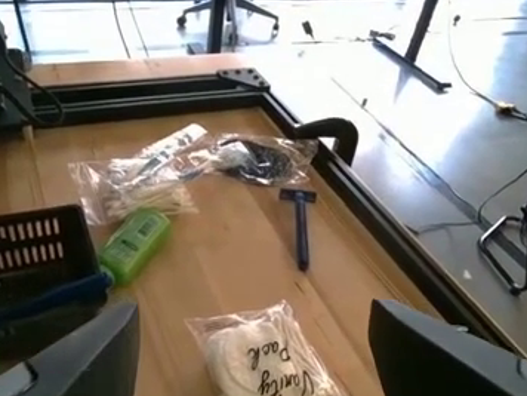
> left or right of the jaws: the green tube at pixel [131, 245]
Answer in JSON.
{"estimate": "left"}
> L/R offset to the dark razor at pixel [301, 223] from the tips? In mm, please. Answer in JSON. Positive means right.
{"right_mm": 69}
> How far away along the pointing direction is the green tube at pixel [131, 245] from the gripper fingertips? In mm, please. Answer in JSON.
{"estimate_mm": 286}
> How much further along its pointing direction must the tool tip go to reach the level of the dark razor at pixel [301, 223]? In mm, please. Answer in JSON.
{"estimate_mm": 350}
